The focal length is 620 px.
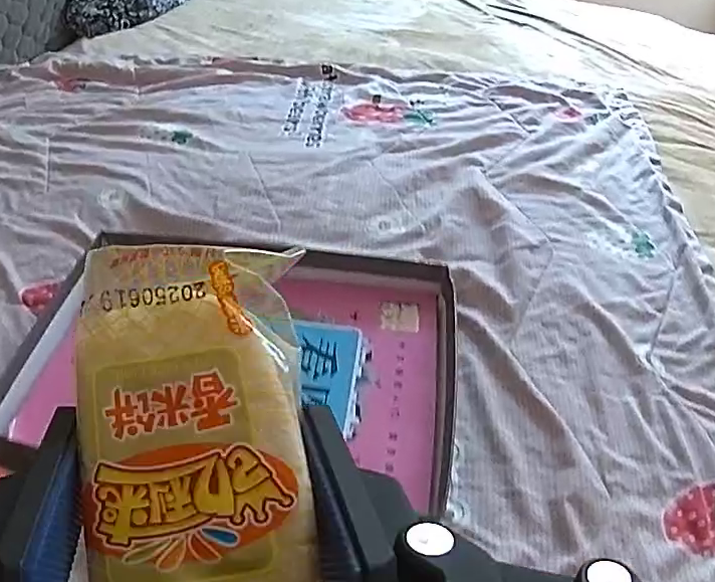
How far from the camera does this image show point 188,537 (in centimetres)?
8.8

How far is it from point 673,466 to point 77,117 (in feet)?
2.534

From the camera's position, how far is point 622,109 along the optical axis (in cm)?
84.7

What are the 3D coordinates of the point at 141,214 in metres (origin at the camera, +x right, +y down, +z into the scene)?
(-0.208, -0.074, 0.567)

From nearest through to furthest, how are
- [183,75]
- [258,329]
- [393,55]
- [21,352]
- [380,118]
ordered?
[258,329], [21,352], [380,118], [183,75], [393,55]

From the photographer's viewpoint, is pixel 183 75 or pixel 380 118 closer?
pixel 380 118

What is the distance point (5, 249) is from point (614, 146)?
0.721m

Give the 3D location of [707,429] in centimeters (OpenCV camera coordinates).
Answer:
(27.9, 10.6, 41.6)

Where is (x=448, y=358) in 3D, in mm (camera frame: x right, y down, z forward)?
(66, 48, 441)

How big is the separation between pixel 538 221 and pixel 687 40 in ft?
3.506

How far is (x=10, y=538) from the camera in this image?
68mm

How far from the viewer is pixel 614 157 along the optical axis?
0.712 metres

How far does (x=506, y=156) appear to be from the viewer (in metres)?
0.691

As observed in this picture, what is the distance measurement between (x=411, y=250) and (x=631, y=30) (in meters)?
1.105

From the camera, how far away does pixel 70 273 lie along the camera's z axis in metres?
0.466

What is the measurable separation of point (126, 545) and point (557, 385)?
407mm

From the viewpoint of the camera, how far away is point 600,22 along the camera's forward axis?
128.2 cm

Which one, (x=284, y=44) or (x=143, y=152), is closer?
(x=143, y=152)

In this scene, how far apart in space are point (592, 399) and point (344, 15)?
3.322ft

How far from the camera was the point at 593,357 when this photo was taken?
46.5cm

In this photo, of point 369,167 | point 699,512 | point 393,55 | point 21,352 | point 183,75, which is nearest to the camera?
point 699,512

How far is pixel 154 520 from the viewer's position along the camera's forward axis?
0.089 metres

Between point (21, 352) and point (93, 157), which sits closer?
point (21, 352)
